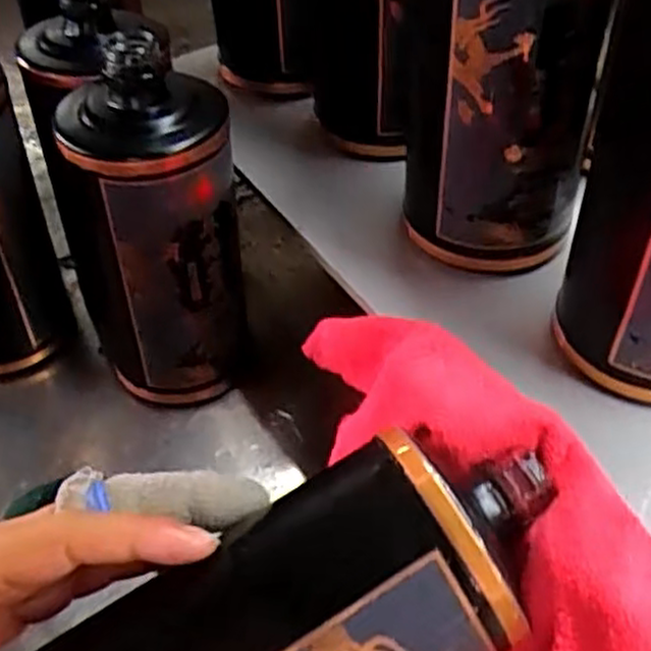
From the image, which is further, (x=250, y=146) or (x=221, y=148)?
(x=250, y=146)

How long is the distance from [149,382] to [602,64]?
286 mm

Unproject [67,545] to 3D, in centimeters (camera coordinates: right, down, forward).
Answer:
(-7.8, 6.6, 23.8)

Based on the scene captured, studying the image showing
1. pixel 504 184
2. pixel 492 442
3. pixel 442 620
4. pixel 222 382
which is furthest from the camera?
pixel 222 382

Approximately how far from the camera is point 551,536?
0.247 metres

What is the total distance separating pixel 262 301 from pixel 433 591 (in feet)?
1.065

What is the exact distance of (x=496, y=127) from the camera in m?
0.307

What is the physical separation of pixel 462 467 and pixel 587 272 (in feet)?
0.338

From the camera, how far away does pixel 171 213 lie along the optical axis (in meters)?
0.372

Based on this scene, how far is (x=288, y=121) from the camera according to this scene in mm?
459

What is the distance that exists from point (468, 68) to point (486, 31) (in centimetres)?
1.7

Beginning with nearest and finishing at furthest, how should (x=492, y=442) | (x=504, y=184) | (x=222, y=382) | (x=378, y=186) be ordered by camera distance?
(x=492, y=442)
(x=504, y=184)
(x=378, y=186)
(x=222, y=382)

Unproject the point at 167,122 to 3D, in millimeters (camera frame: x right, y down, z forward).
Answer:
(-73, -94, 365)

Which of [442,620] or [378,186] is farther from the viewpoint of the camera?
[378,186]

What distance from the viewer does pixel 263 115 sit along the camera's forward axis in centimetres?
47.4

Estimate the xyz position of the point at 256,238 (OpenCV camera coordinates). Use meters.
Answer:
(-0.051, -0.063, 0.573)

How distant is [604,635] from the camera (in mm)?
230

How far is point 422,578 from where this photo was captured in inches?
8.87

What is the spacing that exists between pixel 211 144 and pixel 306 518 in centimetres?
19.8

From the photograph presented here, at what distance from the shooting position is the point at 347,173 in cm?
42.3

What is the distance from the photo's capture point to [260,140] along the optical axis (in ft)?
1.474

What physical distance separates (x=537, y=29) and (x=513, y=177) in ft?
0.208

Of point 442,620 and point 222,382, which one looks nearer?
point 442,620
